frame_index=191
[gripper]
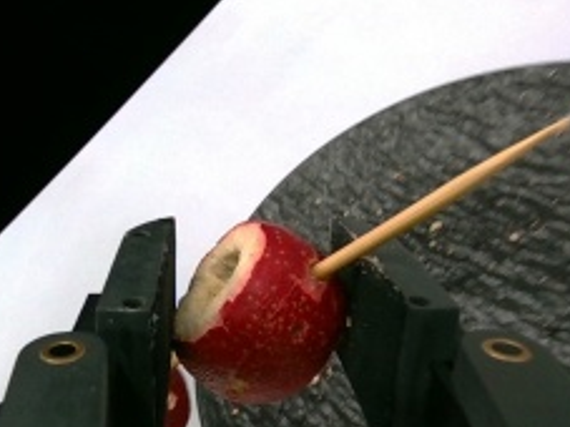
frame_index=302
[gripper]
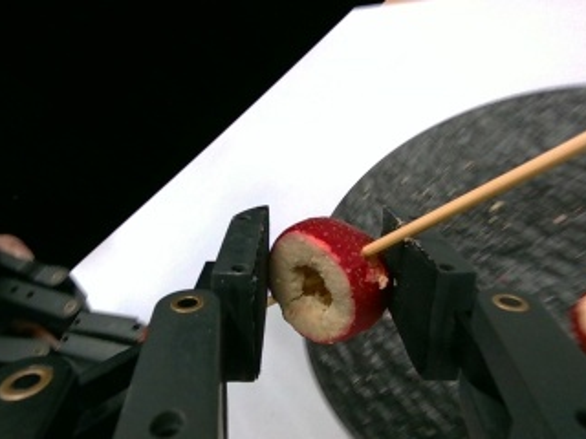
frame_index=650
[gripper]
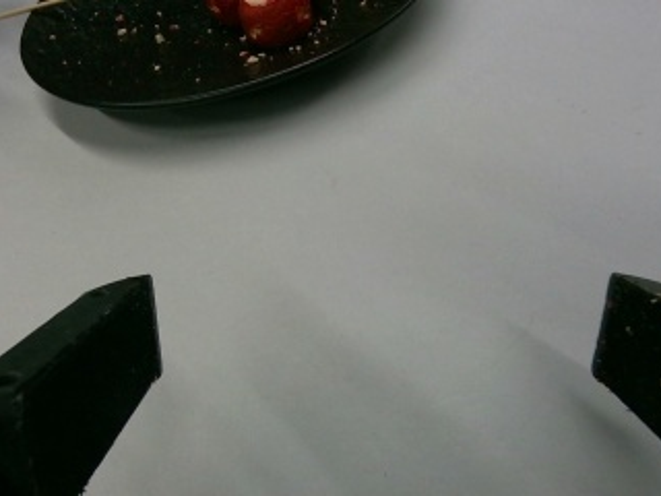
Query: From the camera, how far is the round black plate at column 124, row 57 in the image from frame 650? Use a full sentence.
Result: The round black plate at column 124, row 57 in the image from frame 650 has a depth from the camera of 8.0 inches.
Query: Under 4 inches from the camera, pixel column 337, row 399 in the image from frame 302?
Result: nope
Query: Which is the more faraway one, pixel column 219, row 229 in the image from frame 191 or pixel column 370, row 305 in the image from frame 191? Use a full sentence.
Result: Between pixel column 219, row 229 in the image from frame 191 and pixel column 370, row 305 in the image from frame 191, the object deeper in the scene is pixel column 219, row 229 in the image from frame 191.
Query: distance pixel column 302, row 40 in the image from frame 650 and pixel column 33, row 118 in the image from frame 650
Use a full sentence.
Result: The 3D distance between pixel column 302, row 40 in the image from frame 650 and pixel column 33, row 118 in the image from frame 650 comes to 5.3 inches.
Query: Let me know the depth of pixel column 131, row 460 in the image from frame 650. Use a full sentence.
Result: The camera sees pixel column 131, row 460 in the image from frame 650 at a depth of 4.4 inches.
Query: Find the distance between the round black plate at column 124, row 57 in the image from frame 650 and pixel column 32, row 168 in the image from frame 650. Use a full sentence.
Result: The distance of the round black plate at column 124, row 57 in the image from frame 650 from pixel column 32, row 168 in the image from frame 650 is about 2.5 inches.
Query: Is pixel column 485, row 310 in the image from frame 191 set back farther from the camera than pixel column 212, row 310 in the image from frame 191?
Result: yep
